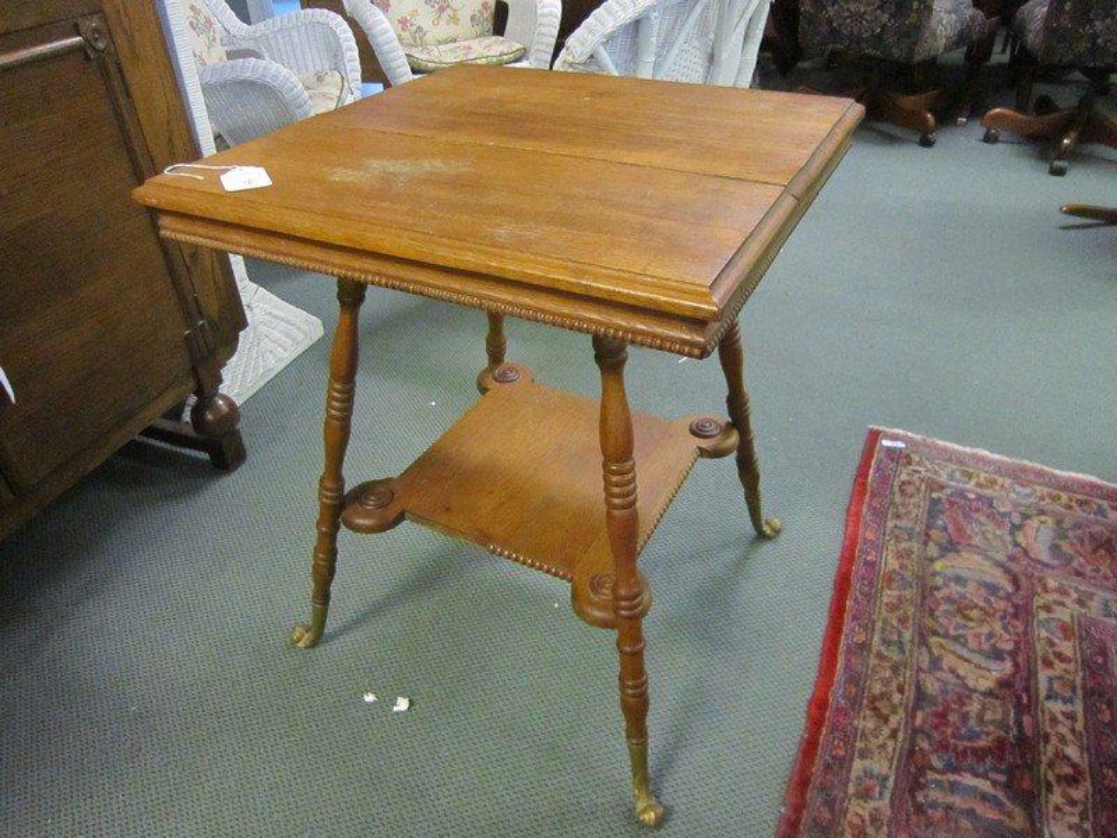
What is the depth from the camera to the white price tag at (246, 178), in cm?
82.3
